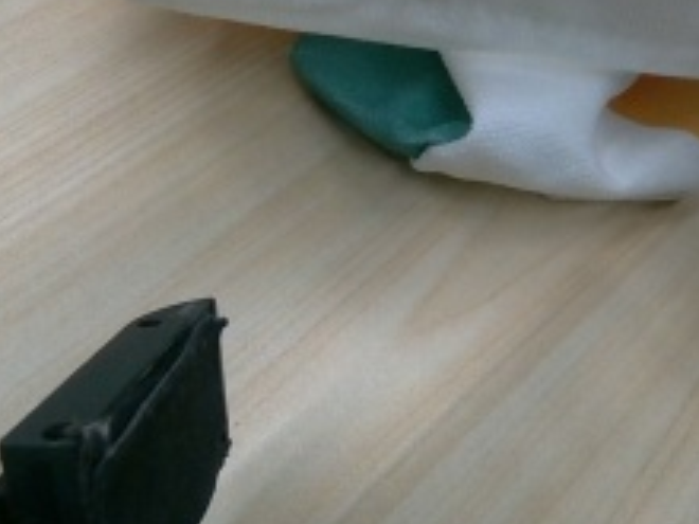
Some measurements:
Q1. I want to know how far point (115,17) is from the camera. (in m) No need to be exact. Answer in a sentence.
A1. Relative to the camera, point (115,17) sits at a depth of 0.18 m.

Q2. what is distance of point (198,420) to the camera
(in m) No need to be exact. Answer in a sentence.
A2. Point (198,420) is at a depth of 0.09 m.

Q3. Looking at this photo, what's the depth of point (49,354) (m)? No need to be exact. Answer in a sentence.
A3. The z-distance from the camera to point (49,354) is 0.13 m.

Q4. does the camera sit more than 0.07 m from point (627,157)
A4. Yes.

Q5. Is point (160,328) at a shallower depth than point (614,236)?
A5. Yes.

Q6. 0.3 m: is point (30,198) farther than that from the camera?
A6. No.

